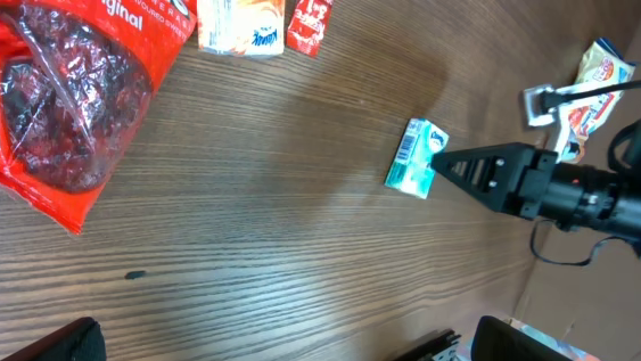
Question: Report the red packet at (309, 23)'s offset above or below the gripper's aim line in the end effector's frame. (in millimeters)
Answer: Up: 74 millimeters.

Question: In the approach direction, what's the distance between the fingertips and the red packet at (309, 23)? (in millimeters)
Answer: Around 219 millimeters.

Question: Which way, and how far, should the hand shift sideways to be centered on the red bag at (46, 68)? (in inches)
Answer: Left: 4 inches.

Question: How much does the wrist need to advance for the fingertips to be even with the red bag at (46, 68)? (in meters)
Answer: Around 0.07 meters.

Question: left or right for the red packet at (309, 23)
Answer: Right.

